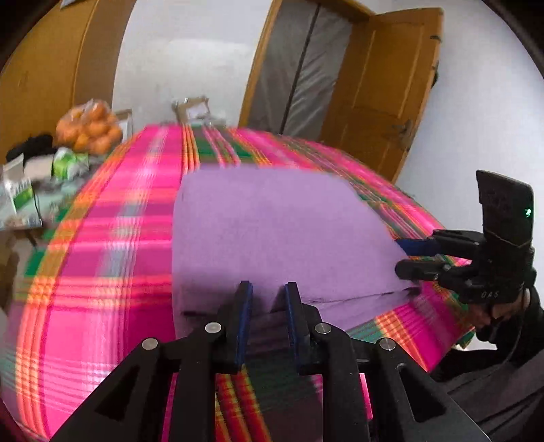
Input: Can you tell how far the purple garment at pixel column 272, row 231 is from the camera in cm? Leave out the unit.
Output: 16.3
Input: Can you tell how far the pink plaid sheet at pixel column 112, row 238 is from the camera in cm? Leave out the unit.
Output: 15.1
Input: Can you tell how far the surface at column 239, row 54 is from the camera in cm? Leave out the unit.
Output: 101.6
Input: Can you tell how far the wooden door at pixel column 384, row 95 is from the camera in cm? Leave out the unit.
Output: 101.9
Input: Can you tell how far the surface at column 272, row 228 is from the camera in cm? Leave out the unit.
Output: 16.6
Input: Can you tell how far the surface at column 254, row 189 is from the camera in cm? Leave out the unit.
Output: 20.0
